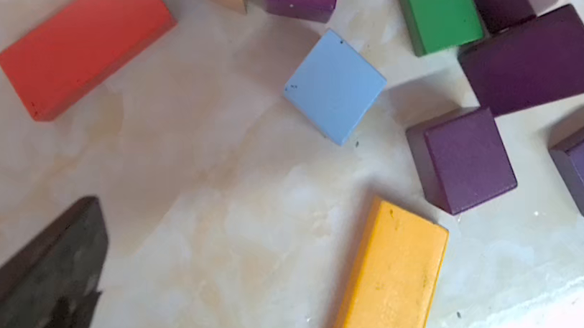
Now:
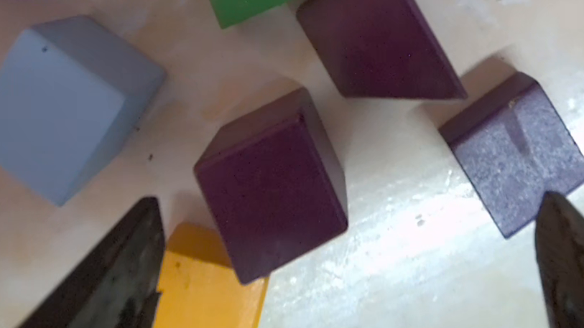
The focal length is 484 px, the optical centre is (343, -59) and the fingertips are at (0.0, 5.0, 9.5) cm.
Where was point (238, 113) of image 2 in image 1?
[419, 120]
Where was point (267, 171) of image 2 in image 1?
[472, 138]
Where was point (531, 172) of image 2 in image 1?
out of view
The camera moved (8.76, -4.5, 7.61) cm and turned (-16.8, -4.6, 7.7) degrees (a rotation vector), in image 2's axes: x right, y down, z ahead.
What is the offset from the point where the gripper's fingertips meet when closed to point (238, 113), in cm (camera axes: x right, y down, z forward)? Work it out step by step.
Match in image 1: (419, 120)
Lens distortion: small
Without the rotation = (419, 120) rotated by (16.8, 4.6, -7.7) degrees = (467, -41)
Parallax in x = 467 - 238 = 229 px
Pixels from centre = 467 - 343 = 124 px
Depth = (focal length * move right - pixels from centre * move ahead) / parallax = (484 * 8.76 - 124 * 7.61) / 229 = (4239.84 - 943.64) / 229 = 3296.2 / 229 = 14.4 cm
Right of the camera: about -3.1 cm
Down from the camera: about 4.8 cm
From the fingertips = (right, down, depth) - fingertips = (-3.1, 4.8, 14.4) - (0.0, 5.0, 9.5) = (-3.1, -0.2, 4.9) cm
Between the fingers? no
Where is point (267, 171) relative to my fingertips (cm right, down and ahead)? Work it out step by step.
Match in image 1: (472, 138)
Lens distortion: small
Without the rotation = (472, 138) rotated by (16.8, 4.6, -7.7) degrees = (520, -31)
Parallax in x = 520 - 267 = 253 px
Pixels from centre = 520 - 343 = 177 px
Depth = (focal length * move right - pixels from centre * move ahead) / parallax = (484 * 8.76 - 177 * 7.61) / 253 = (4239.84 - 1346.97) / 253 = 2892.87 / 253 = 11.4 cm
Right of the camera: about -1.8 cm
Down from the camera: about 5.1 cm
From the fingertips = (right, down, depth) - fingertips = (-1.8, 5.1, 11.4) - (0.0, 5.0, 9.5) = (-1.8, 0.1, 1.9) cm
Between the fingers? no
